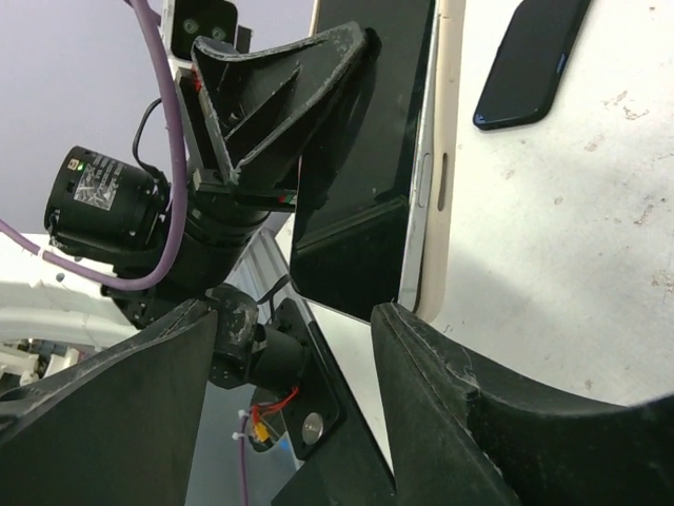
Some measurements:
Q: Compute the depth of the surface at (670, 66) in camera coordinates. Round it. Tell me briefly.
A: Somewhere near 34 centimeters.
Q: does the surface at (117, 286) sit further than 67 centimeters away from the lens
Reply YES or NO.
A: NO
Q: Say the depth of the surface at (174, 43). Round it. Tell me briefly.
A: The surface at (174, 43) sits about 26 centimeters away.
